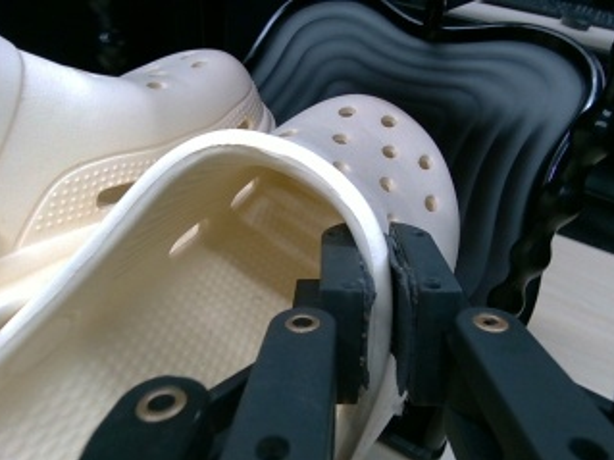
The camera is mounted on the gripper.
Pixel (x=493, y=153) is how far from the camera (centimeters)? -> Its depth is about 29.5 centimeters.
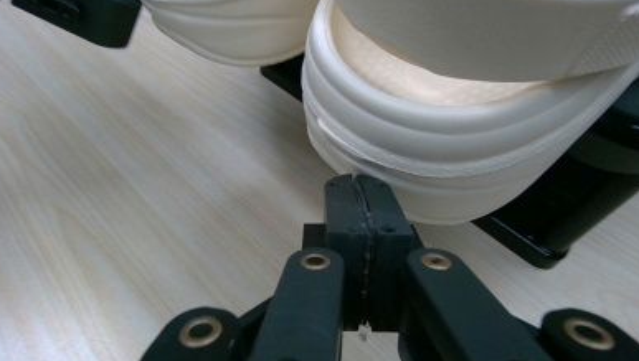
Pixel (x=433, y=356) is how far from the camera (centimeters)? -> Its depth is about 6.5 centimeters.
